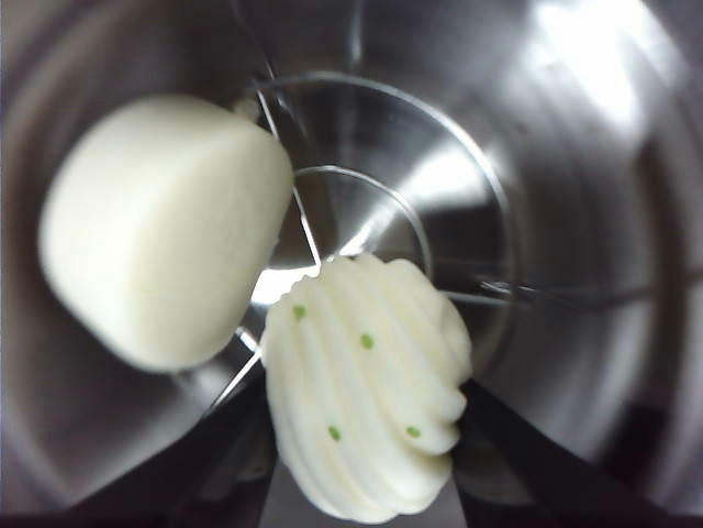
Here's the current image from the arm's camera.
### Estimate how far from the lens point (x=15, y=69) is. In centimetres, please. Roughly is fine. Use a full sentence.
The range from the camera to point (x=15, y=69) is 9 cm.

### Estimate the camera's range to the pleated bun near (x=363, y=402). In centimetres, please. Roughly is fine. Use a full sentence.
Measured from the camera, the pleated bun near (x=363, y=402) is 9 cm away.

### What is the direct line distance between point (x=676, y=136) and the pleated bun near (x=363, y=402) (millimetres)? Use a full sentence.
The distance from point (x=676, y=136) to the pleated bun near (x=363, y=402) is 77 mm.

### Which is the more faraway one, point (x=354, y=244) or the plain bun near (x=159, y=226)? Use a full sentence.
In this photo, of point (x=354, y=244) and the plain bun near (x=159, y=226), the more distant one is point (x=354, y=244).

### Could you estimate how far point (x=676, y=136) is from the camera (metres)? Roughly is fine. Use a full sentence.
The estimated depth of point (x=676, y=136) from the camera is 0.09 m.

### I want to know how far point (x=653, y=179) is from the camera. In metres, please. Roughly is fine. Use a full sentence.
Point (x=653, y=179) sits 0.10 m from the camera.

